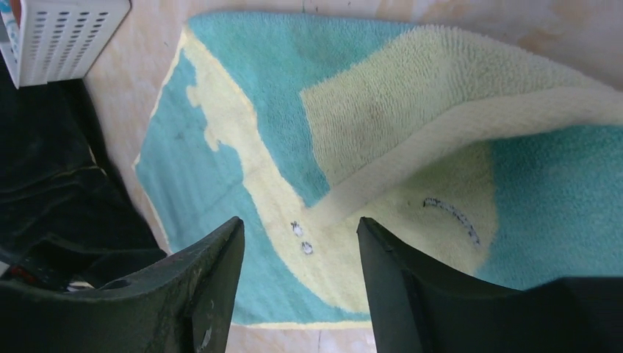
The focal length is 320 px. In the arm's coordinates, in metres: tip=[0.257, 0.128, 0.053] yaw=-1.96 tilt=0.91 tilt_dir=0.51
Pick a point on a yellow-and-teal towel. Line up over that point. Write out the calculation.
Yellow-and-teal towel: pixel (331, 120)
Going straight down, the gripper lands at: (355, 198)
Offset right in the image ≈ -0.018 m
Offset up in the image ≈ 0.040 m
Image right, in the arm's axes = (cos(yaw), sin(yaw)) = (cos(-1.96), sin(-1.96)) = (-0.379, -0.925)
Image up, in the arm's axes = (-sin(yaw), cos(yaw)) = (0.925, -0.379)
Move = offset right · image right + offset up · image up = -0.018 · (-0.379, -0.925) + 0.040 · (0.925, -0.379) = (0.044, 0.001) m
Goal = tip + move = (0.257, 0.128) + (0.044, 0.001) = (0.301, 0.129) m
Distance to move = √(0.044² + 0.001²) = 0.044 m
Already lined up (within 0.02 m)? 0.044 ≥ 0.02, so no
